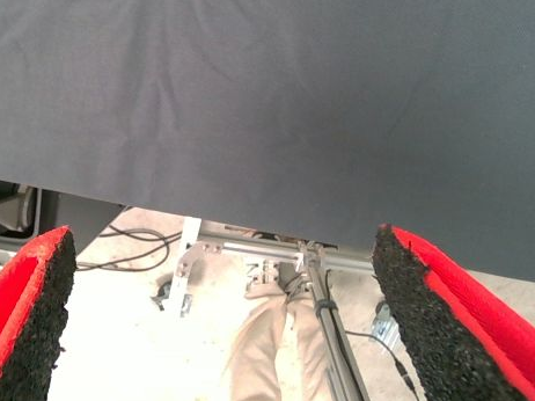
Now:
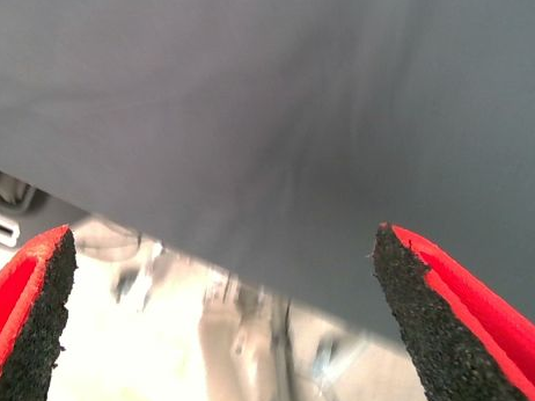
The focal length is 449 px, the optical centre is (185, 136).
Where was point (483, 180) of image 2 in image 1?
[354, 44]
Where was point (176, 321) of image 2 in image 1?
[225, 315]
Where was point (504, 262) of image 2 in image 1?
[412, 127]
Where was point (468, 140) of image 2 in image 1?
[321, 7]
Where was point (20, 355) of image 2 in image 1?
on the gripper
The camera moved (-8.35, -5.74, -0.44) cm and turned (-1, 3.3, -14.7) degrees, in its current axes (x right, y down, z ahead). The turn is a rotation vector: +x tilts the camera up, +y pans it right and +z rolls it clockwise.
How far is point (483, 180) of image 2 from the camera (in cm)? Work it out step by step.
Same point in image 1: (354, 44)
Lens distortion: small
With the camera's turn undone = (354, 44) rotated by (1, -3.3, 14.7) degrees = (344, 80)
Disparity in x = 344 - 483 = -139 px
Pixels from centre = 344 - 185 = 159 px
Depth = (focal length · move right - pixels from centre · move ahead) / disparity = (449 · (-8.35) - 159 · (-0.44)) / (-139) = (-3749.15 - (-69.96)) / (-139) = -3679.19 / (-139) = 26.5 cm
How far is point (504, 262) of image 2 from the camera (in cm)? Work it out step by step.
Same point in image 1: (412, 127)
Lens distortion: small
With the camera's turn undone = (412, 127) rotated by (1, -3.3, 14.7) degrees = (377, 173)
Disparity in x = 377 - 504 = -127 px
Pixels from centre = 377 - 185 = 192 px
Depth = (focal length · move right - pixels from centre · move ahead) / disparity = (449 · (-8.35) - 192 · (-0.44)) / (-127) = (-3749.15 - (-84.48)) / (-127) = -3664.67 / (-127) = 28.9 cm
